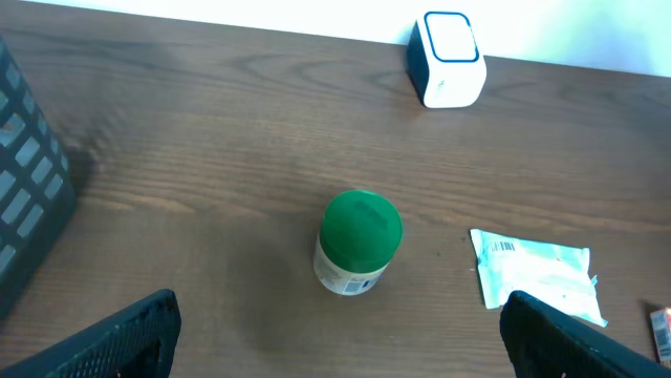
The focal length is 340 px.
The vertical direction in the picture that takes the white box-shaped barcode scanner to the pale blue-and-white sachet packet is down.
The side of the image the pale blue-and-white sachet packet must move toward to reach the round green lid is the left.
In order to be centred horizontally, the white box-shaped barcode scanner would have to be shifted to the left.
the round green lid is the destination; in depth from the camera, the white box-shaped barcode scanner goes closer
